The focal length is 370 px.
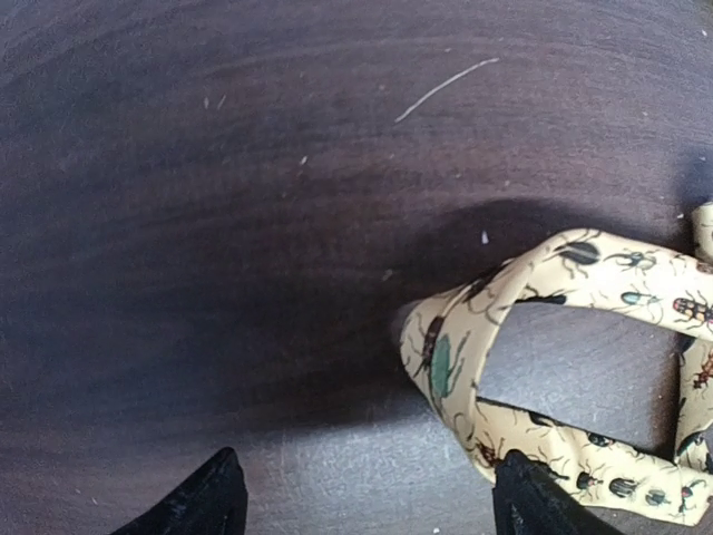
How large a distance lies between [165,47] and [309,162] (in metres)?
0.083

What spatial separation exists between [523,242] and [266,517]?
0.504ft

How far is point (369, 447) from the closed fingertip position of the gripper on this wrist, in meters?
0.043

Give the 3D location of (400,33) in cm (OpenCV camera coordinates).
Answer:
(1.4, -9.9, 12.9)

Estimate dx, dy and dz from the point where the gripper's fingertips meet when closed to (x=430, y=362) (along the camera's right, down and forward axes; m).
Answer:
(0.019, -0.027, 0.021)

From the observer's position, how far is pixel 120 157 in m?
0.120

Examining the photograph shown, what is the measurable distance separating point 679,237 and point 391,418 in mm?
171

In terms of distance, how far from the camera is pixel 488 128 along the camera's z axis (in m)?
0.134

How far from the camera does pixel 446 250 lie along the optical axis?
0.441 ft

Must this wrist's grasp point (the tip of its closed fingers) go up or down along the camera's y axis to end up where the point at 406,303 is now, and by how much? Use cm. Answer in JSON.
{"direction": "up", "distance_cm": 4.4}

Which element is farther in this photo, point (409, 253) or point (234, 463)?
point (409, 253)

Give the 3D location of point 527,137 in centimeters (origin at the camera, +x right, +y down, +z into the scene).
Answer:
(6.6, -5.8, 13.6)

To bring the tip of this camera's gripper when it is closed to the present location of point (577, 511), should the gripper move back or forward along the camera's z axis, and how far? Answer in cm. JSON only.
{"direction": "back", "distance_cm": 3.5}

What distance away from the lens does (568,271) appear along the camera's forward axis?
0.125m

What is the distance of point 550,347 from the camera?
141 mm

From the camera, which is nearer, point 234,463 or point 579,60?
point 234,463

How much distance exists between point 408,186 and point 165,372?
0.114 metres

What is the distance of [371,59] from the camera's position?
0.129 m

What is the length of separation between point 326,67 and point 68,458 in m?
0.203

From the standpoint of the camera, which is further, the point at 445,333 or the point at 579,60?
the point at 579,60

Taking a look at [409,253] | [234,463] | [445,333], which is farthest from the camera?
[409,253]

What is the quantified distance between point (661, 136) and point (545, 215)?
96 mm

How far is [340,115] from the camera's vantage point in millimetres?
128

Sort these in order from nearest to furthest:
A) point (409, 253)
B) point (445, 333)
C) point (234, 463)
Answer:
point (234, 463)
point (445, 333)
point (409, 253)

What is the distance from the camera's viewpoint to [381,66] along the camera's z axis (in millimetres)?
129

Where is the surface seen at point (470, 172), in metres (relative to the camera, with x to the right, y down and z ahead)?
(0.040, -0.040, 0.134)

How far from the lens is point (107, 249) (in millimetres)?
121
